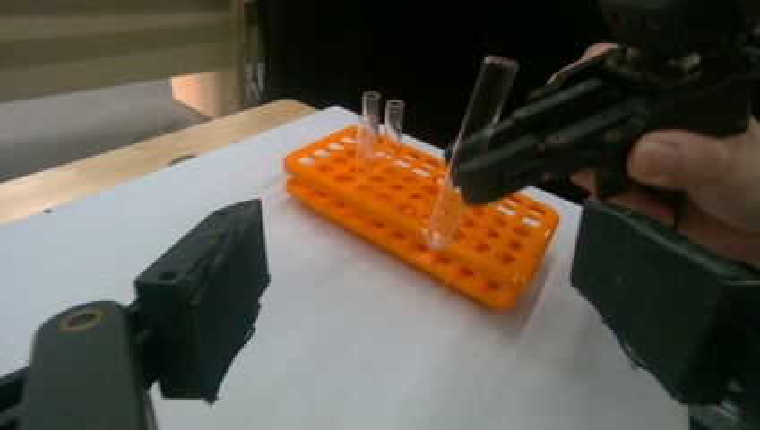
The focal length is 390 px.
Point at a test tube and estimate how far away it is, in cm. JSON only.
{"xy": [499, 67], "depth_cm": 16.5}
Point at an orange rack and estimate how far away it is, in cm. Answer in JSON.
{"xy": [486, 264], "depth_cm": 29.0}
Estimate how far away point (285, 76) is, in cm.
141.1
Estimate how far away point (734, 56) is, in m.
0.160
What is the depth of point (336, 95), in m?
1.431
